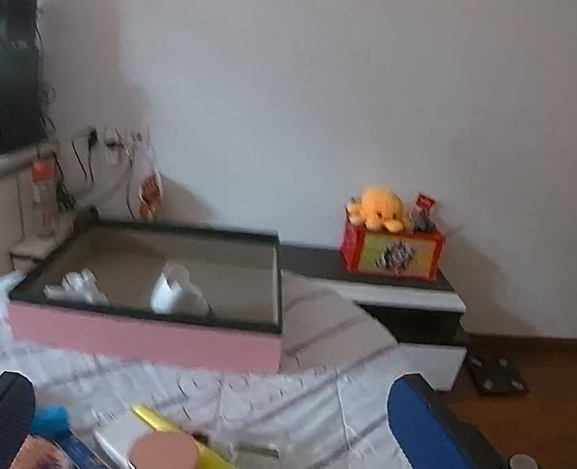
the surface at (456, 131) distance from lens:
144.2 cm
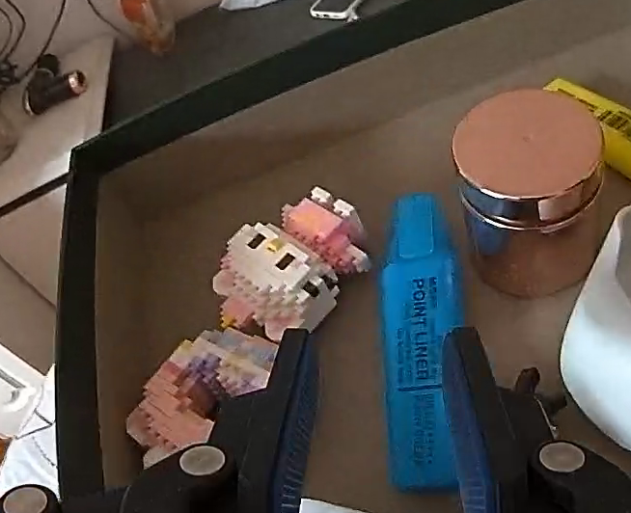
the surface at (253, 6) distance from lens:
101.1 cm
